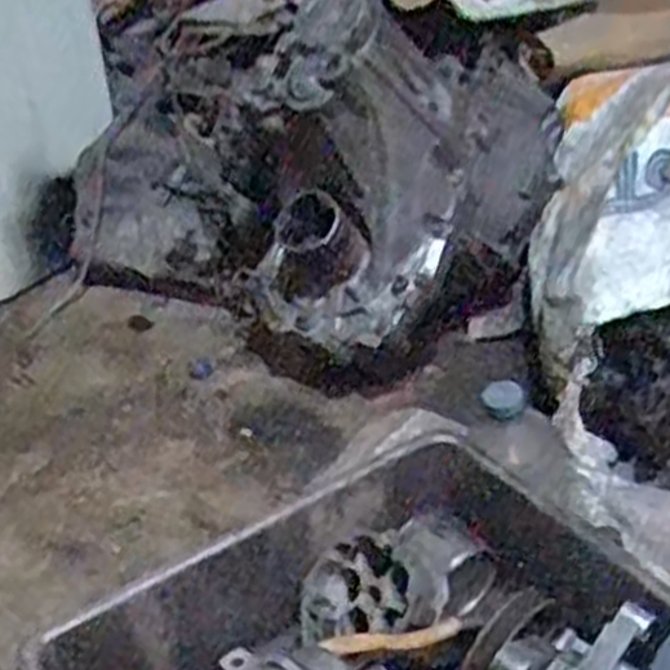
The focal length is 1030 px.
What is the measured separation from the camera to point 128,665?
71.4 centimetres

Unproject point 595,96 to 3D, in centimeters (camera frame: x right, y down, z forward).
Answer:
(35.0, -31.8, 140.0)

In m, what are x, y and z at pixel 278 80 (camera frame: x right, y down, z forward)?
(-0.060, -0.271, 1.129)

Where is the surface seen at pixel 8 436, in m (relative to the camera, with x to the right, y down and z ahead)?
(-0.401, 0.126, 1.275)

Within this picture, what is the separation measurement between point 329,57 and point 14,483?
0.604 meters

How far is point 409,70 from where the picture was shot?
1170 millimetres

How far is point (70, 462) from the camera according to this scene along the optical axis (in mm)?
1235

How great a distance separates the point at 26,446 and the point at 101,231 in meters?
0.372

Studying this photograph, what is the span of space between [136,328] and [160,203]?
0.596 feet

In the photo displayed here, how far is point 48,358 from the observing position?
4.624ft

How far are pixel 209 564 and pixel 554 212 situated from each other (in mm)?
730

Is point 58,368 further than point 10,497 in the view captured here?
Yes

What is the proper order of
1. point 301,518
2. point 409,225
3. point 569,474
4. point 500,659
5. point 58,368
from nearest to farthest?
point 500,659 → point 301,518 → point 569,474 → point 409,225 → point 58,368

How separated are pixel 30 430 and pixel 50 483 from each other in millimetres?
103

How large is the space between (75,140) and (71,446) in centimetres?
49.4

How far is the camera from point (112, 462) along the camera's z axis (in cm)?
123.4

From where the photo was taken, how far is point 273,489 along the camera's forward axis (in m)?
1.211

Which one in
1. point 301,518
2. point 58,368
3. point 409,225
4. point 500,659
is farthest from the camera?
point 58,368

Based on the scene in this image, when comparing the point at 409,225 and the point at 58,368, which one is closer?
the point at 409,225

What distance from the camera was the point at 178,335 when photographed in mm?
1457

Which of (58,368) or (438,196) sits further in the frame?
(58,368)

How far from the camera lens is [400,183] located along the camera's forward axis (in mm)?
1210

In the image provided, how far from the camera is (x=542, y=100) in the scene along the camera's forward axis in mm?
1408
